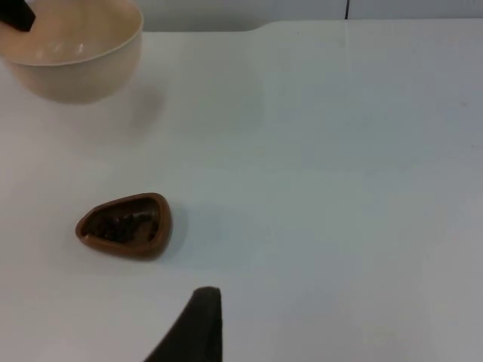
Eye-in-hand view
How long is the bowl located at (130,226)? The estimated length of the bowl located at (130,226) is 9.5 centimetres.
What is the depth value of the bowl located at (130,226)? The bowl located at (130,226) sits 47.6 centimetres from the camera.
